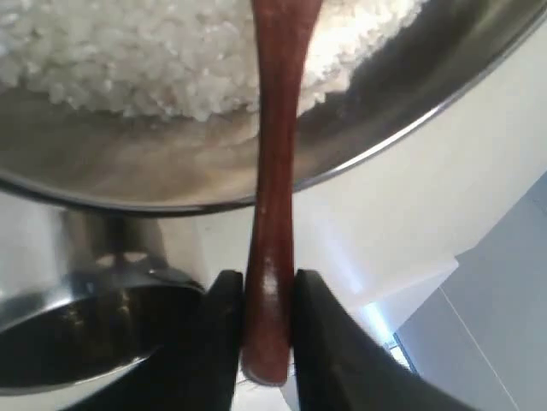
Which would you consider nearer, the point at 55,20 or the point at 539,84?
the point at 55,20

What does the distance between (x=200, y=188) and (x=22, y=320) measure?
48 mm

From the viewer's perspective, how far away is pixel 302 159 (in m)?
0.119

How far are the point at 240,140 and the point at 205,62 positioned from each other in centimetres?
2.8

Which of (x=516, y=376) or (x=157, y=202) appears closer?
(x=157, y=202)

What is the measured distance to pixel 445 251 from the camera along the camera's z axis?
1.782 feet

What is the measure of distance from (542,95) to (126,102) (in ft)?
0.969

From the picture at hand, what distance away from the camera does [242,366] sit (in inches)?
4.30

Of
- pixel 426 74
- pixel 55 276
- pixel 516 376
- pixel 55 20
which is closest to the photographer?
pixel 55 20

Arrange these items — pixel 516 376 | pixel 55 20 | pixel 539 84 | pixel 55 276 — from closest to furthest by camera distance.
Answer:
pixel 55 20, pixel 55 276, pixel 539 84, pixel 516 376

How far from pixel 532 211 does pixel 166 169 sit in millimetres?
971

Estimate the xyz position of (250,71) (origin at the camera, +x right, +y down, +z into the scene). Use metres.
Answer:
(-0.006, -0.030, 0.110)

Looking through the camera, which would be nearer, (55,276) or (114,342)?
(55,276)

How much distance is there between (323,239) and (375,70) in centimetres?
23.1

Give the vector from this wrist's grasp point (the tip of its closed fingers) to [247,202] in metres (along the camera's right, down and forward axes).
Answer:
(-0.006, -0.028, -0.007)

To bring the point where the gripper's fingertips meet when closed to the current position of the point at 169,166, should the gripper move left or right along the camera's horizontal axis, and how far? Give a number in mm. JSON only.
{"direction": "left", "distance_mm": 25}

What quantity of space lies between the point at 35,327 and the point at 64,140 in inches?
2.80

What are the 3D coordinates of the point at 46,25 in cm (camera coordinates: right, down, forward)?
(-4.0, -2.9, 7.5)

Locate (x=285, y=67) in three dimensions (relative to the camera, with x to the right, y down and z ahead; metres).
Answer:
(0.003, -0.027, 0.093)

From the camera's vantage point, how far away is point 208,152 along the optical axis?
0.379 ft

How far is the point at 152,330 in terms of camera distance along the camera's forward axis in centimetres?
14.2

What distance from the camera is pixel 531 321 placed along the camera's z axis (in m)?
1.071

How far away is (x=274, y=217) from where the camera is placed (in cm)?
10.3

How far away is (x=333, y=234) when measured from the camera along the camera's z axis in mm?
342

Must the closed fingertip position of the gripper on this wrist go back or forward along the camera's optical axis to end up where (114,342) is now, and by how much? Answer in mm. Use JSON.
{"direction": "forward", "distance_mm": 22}

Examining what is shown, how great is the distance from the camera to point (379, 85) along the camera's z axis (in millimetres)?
121

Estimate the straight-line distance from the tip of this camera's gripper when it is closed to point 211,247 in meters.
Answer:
0.159
